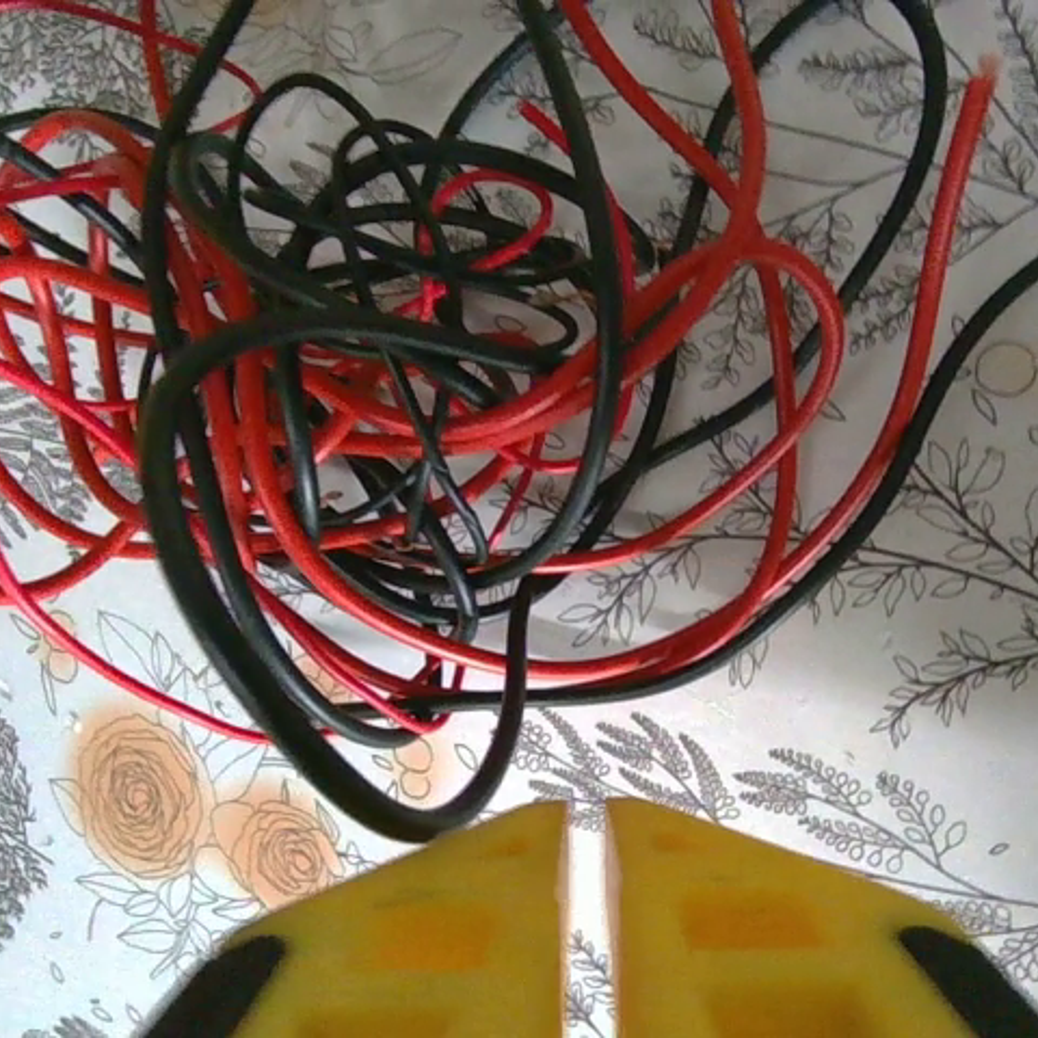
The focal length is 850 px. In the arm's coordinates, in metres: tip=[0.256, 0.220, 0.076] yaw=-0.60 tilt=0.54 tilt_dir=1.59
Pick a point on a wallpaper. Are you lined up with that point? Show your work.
Wallpaper: at (1006, 723)
Spot straight below the gripper: (699, 711)
Offset right in the picture ≈ 0.050 m
Offset up in the picture ≈ 0.001 m
Picture right, in the arm's axes = (cos(yaw), sin(yaw)) = (cos(-0.60), sin(-0.60)) = (0.825, -0.565)
Picture up, in the arm's axes = (-sin(yaw), cos(yaw)) = (0.565, 0.825)
Move = offset right * picture right + offset up * picture up = 0.050 * (0.825, -0.565) + 0.001 * (0.565, 0.825) = (0.042, -0.027) m
New position = tip + move = (0.256, 0.220) + (0.042, -0.027) = (0.298, 0.193) m
Length of the move = sqrt(0.042^2 + (-0.027)^2) = 0.050 m
Lined up (within 0.02 m)? 0.050 >= 0.02, so no
